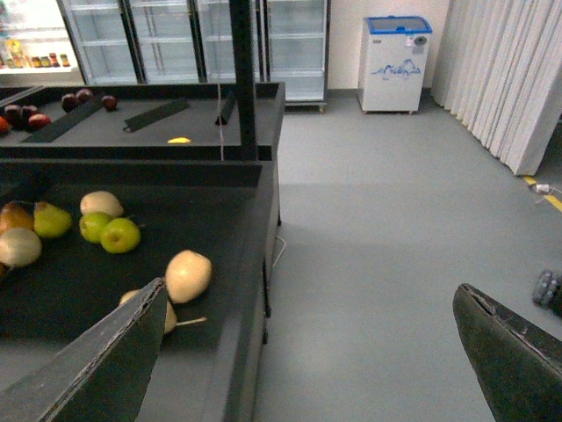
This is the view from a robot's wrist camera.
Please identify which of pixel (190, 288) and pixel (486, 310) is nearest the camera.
pixel (486, 310)
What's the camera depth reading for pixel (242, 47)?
834 millimetres
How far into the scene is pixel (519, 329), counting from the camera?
77 millimetres
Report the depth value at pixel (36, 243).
719 millimetres
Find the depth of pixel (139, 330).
81 millimetres
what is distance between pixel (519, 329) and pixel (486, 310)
8 millimetres
